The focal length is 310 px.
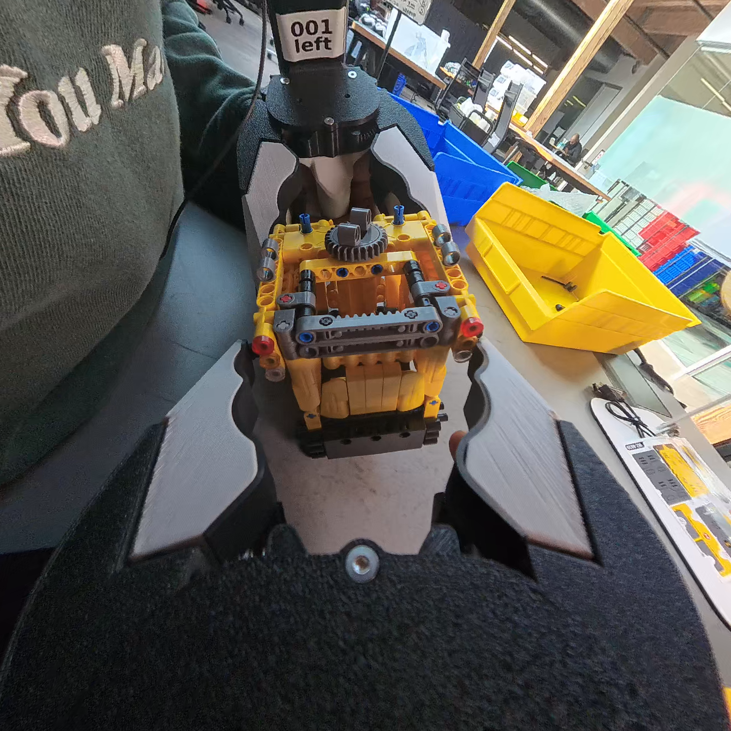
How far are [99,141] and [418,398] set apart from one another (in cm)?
16.0

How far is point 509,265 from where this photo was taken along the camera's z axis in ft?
1.281

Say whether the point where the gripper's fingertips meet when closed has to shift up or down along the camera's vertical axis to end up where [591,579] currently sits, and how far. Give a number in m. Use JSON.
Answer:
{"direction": "down", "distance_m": 0.052}

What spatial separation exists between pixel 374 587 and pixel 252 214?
0.185 metres

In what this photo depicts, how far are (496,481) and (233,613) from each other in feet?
0.184

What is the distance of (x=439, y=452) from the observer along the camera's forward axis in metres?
0.225

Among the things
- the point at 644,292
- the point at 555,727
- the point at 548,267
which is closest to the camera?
the point at 555,727

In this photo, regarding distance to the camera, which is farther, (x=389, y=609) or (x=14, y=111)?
(x=14, y=111)

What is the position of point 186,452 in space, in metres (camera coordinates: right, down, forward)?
(-0.044, 0.022, 0.076)

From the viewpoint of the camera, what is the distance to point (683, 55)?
4.420m

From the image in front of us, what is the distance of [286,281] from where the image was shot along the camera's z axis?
14.0cm

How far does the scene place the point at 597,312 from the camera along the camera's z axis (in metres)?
0.353

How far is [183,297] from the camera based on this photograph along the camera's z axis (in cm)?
21.2

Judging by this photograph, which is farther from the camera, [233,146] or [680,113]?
[680,113]

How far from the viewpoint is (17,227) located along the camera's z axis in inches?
3.42

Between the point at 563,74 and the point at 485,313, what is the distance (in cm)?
595.8

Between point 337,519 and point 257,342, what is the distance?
0.109 metres

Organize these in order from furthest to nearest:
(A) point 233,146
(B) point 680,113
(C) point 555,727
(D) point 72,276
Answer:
(B) point 680,113, (A) point 233,146, (D) point 72,276, (C) point 555,727

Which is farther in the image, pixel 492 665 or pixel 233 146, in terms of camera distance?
pixel 233 146

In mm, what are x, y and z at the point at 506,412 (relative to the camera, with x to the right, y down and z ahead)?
(41, 14, 89)

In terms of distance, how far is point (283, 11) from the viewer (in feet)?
0.545

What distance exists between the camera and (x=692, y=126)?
3.908 meters

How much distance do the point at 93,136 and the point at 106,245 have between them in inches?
1.42

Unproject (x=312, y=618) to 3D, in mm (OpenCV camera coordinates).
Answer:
(-8, 37, 45)

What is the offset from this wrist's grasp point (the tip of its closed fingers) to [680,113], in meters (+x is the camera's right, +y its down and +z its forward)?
(4.188, -3.337, 3.929)

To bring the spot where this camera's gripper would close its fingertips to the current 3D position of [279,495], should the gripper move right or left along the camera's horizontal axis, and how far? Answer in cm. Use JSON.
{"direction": "left", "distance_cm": 4.5}

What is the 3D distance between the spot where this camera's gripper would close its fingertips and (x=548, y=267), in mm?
564
